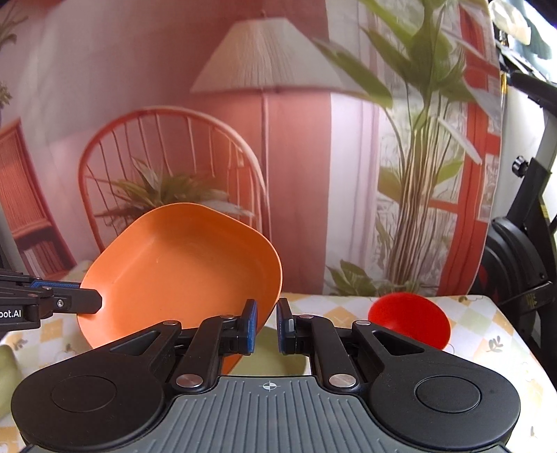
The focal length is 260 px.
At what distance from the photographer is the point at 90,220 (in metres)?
0.507

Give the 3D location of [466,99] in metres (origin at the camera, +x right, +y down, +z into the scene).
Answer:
(0.384, -0.276, 0.328)

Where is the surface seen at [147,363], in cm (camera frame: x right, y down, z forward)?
(-3.2, 3.3, 6.0)

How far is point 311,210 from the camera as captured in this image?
48.3 cm

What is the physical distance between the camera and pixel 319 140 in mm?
409

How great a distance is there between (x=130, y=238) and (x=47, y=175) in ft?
1.612

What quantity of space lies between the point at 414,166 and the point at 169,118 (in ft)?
1.460

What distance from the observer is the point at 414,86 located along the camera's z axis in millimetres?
341

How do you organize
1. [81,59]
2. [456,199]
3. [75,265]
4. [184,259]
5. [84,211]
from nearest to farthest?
[184,259]
[81,59]
[456,199]
[84,211]
[75,265]

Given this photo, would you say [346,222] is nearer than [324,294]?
Yes

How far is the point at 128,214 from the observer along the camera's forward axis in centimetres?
50.4

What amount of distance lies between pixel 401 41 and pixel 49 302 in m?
0.568

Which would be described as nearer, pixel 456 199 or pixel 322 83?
pixel 322 83

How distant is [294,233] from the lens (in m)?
0.513

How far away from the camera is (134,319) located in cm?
17.1

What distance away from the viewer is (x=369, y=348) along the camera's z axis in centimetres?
7.2

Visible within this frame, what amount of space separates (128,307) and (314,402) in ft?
0.563

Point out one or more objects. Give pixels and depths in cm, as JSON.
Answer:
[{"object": "plate", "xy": [181, 268], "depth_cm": 19.6}, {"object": "red bowl", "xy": [409, 320], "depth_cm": 32.7}]
